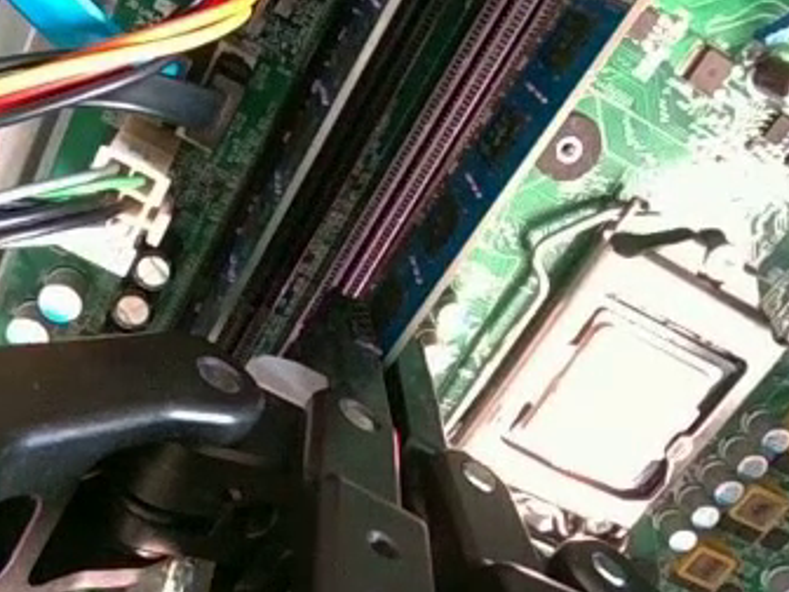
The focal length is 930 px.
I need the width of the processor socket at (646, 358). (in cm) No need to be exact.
About 5 centimeters.
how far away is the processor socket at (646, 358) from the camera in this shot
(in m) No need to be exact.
About 0.18 meters.
